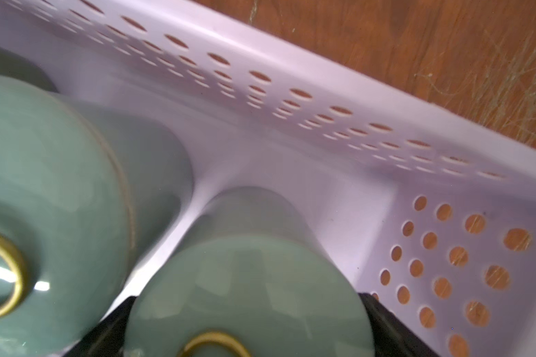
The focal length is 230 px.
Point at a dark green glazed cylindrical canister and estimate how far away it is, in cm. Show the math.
Location: (63, 182)
Endpoints: (61, 97), (61, 348)
Size in pixels = 348 - 97 = 251 px
Physical size ≈ 6.8 cm
Distance from the camera = focal length × physical size / size in pixels = 230 × 6.8 / 251 = 6.2 cm
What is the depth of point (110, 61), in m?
0.14
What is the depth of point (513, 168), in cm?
6.8
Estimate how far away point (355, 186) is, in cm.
14.5
